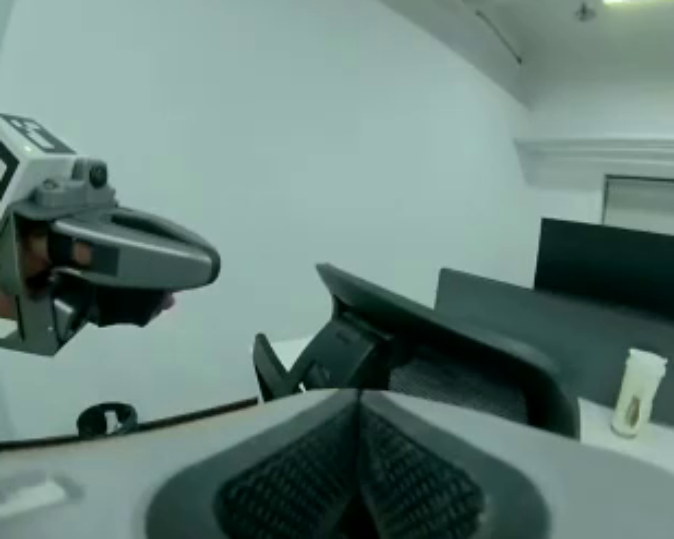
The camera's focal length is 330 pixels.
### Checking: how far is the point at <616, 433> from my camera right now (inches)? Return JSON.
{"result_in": 24.5}

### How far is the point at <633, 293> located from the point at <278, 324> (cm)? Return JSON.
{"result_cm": 169.2}

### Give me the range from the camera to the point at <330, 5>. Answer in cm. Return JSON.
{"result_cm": 166.3}

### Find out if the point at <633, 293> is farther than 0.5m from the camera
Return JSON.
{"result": true}

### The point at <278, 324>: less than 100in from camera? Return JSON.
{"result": true}

